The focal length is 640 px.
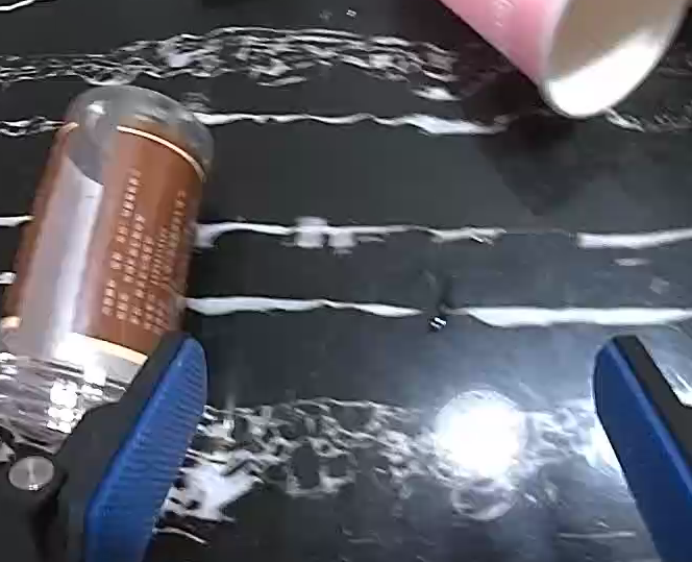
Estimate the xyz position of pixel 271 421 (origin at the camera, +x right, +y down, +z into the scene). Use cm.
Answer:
(-2.6, 4.9, 21.9)

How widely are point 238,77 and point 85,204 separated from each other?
12.1 cm

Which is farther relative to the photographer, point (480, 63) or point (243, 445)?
point (480, 63)

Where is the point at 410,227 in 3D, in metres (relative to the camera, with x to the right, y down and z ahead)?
(0.024, -0.020, 0.240)

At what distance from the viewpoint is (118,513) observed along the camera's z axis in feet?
0.273

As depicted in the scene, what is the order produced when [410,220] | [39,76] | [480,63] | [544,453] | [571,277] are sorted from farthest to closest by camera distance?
[39,76], [480,63], [410,220], [571,277], [544,453]

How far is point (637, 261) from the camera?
0.217m

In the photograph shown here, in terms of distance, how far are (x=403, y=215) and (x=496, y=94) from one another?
7.0 centimetres

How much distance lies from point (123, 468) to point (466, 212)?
17.8 centimetres

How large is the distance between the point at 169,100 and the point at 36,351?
99 mm

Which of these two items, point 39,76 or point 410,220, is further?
point 39,76

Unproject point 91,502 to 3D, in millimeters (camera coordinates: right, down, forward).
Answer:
(-34, 31, 79)

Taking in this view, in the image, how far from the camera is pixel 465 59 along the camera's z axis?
0.268 m

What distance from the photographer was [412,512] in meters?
0.198

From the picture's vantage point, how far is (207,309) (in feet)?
0.787

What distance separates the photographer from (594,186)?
233 millimetres

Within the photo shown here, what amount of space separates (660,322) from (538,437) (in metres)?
0.059

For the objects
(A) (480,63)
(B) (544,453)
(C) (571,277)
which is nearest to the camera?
(B) (544,453)

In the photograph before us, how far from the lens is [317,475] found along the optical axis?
209mm

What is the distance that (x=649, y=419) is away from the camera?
91 mm

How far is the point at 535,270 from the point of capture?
224 mm

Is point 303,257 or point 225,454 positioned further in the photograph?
point 303,257

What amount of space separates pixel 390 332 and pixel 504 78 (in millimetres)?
122
